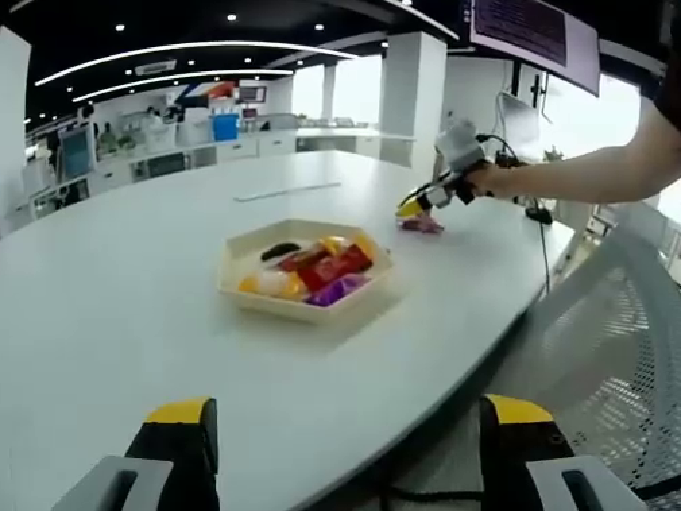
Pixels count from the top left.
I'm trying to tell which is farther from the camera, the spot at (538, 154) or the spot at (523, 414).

The spot at (538, 154).

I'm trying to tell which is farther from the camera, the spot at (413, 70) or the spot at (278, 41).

The spot at (278, 41).

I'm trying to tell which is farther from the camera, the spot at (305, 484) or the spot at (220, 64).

The spot at (220, 64).

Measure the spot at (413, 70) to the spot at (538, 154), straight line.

352.0 centimetres.

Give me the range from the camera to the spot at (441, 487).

13.5 centimetres.

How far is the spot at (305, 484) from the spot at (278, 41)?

619.9 centimetres.

